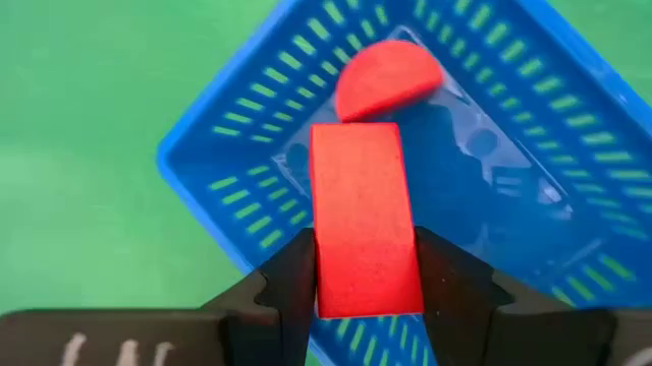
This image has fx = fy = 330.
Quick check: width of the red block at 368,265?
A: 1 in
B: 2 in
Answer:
A
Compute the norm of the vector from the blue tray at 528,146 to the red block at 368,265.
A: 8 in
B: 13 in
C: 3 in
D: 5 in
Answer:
C
